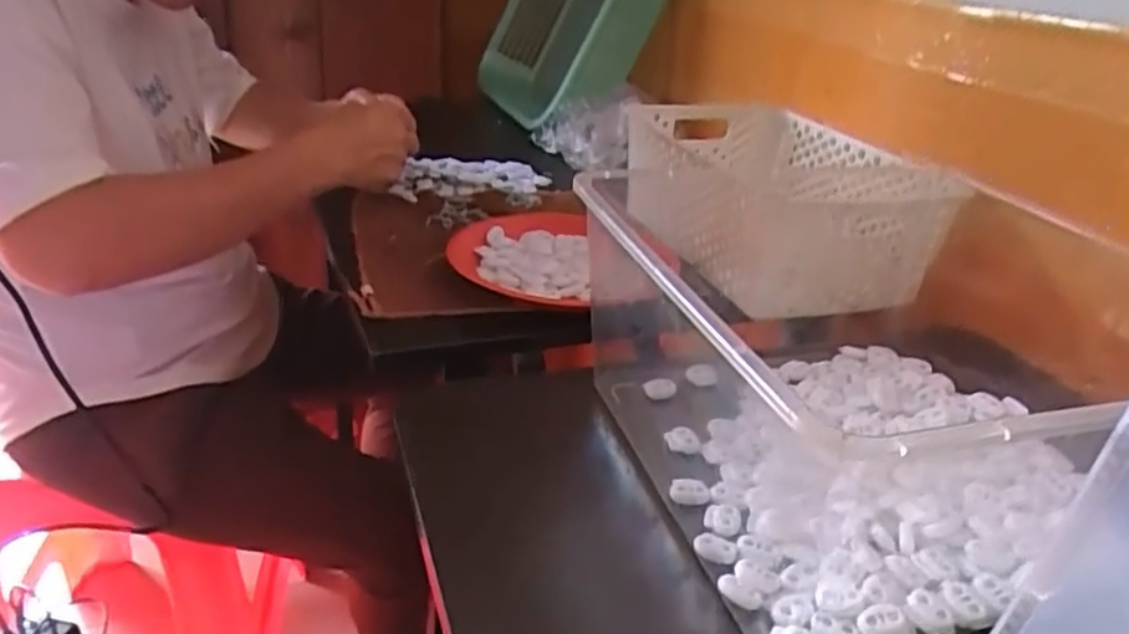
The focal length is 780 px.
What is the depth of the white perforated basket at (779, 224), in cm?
76.3
